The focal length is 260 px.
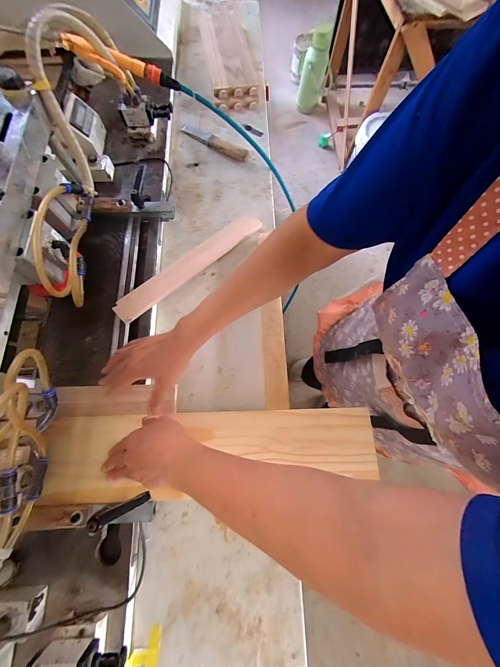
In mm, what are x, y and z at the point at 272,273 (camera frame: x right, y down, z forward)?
(29, -80, 330)

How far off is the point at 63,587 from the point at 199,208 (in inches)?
26.89

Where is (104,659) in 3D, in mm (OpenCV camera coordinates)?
(-173, 385, 319)

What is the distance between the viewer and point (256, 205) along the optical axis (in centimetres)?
57.8

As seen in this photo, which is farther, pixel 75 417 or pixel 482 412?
pixel 75 417

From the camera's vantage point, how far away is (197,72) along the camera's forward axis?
683mm

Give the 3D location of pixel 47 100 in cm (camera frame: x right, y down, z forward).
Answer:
(-30.9, -35.7, 37.7)

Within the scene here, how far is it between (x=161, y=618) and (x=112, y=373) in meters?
0.357

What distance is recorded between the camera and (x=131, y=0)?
0.563 metres

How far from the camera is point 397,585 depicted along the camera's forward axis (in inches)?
6.26

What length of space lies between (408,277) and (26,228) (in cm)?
48.4

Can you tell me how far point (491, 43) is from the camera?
5.70 inches

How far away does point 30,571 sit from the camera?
366 mm

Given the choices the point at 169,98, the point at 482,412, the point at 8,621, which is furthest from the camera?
the point at 169,98

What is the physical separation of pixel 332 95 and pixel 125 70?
2.192m

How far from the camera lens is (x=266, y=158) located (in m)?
0.598

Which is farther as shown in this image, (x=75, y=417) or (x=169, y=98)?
(x=169, y=98)

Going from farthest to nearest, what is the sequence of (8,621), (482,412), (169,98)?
(169,98)
(8,621)
(482,412)

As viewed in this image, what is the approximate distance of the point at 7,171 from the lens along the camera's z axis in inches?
13.46

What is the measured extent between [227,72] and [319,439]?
930 mm

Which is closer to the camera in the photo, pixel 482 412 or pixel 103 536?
pixel 482 412

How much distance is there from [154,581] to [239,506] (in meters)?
0.295

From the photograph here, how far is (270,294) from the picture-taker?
1.196 ft
